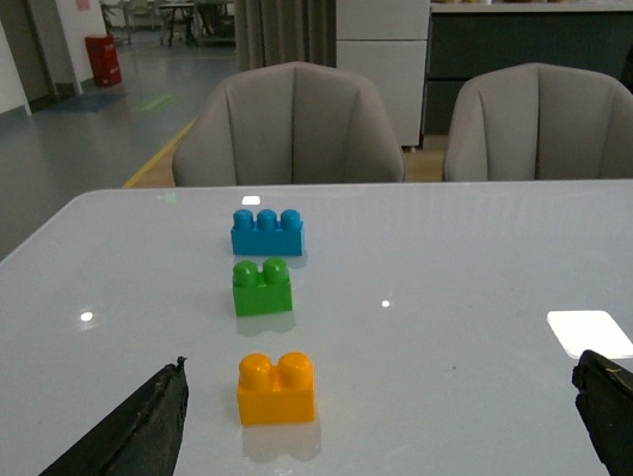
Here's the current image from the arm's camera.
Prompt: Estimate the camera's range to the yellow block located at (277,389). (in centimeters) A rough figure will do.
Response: Somewhere near 38cm.

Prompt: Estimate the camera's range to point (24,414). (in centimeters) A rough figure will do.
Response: Somewhere near 42cm.

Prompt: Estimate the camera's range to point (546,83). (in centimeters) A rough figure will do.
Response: Somewhere near 108cm.

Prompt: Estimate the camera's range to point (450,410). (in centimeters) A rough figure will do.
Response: Somewhere near 41cm.

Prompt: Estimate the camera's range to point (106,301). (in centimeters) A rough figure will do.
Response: Somewhere near 58cm.

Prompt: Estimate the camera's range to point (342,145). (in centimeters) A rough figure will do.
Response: Somewhere near 105cm.

